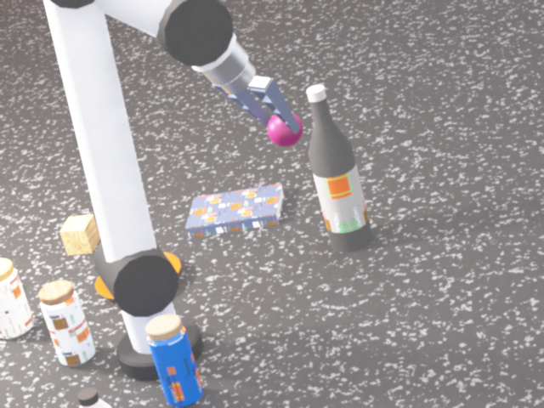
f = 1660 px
Query: camera to the jar at (66,323) distance pls
Answer in m. Just the number.
Result: 2.73
Query: Which is the more distant of the ball at (283,132) and point (398,144)?
Result: point (398,144)
Query: Which is further into the scene, point (307,128) or the bottle at (337,179)?
Result: point (307,128)
Query: How far does point (290,161) lie from the point of view of this shot? Answer in m. Just the number.
Result: 3.26
Query: I want to know how far point (81,357) is from the camera. Answer in m. Just the number.
Result: 2.76
